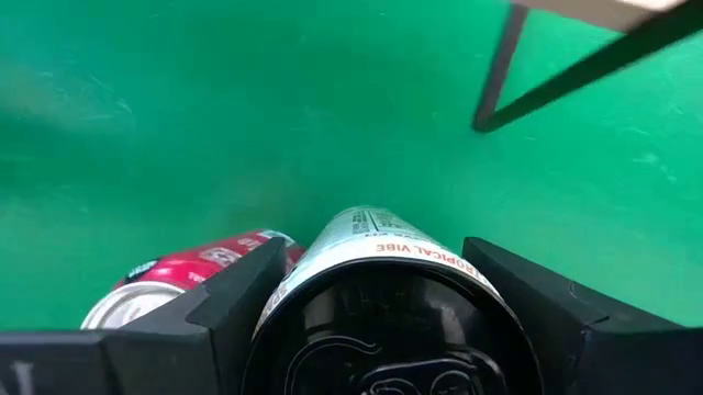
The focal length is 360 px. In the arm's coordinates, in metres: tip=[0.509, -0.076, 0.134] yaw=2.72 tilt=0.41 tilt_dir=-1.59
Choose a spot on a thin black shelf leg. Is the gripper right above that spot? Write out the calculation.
Thin black shelf leg: pixel (500, 76)
Spot straight below the gripper: (386, 259)
Gap right in the picture ≈ 0.068 m
Gap up in the picture ≈ 0.106 m
Picture right, in the arm's axes = (cos(yaw), sin(yaw)) = (cos(2.72), sin(2.72)) = (-0.912, 0.409)
Picture up, in the arm's axes = (-sin(yaw), cos(yaw)) = (-0.409, -0.912)
Move = gap right × picture right + gap up × picture up = 0.068 × (-0.912, 0.409) + 0.106 × (-0.409, -0.912) = (-0.105, -0.069) m
Goal = tip + move = (0.509, -0.076) + (-0.105, -0.069) = (0.404, -0.145) m
Distance to move = √((-0.105)² + (-0.069)²) = 0.126 m
Lined up (within 0.02 m)? 0.126 ≥ 0.02, so no
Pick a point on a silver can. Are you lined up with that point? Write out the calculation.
Silver can: pixel (374, 247)
Spot straight below the gripper: (386, 259)
Gap right in the picture ≈ 0.000 m
Gap up in the picture ≈ 0.008 m
Picture right, in the arm's axes = (cos(yaw), sin(yaw)) = (cos(2.72), sin(2.72)) = (-0.912, 0.409)
Picture up, in the arm's axes = (-sin(yaw), cos(yaw)) = (-0.409, -0.912)
Move = gap right × picture right + gap up × picture up = 0.000 × (-0.912, 0.409) + 0.008 × (-0.409, -0.912) = (-0.003, -0.007) m
Goal = tip + move = (0.509, -0.076) + (-0.003, -0.007) = (0.506, -0.083) m
Distance to move = √((-0.003)² + (-0.007)²) = 0.008 m
Lined up (within 0.02 m)? 0.008 < 0.02, so yes
